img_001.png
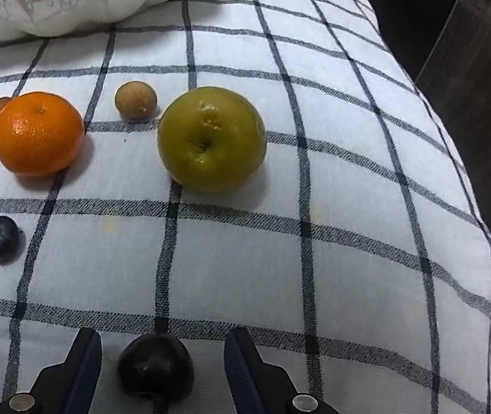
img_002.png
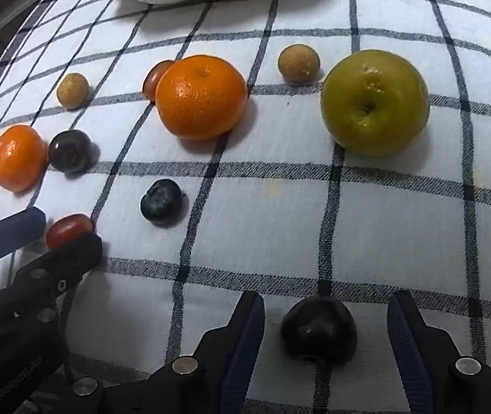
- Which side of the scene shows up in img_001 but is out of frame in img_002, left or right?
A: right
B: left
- A
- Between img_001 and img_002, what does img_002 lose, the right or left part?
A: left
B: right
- B
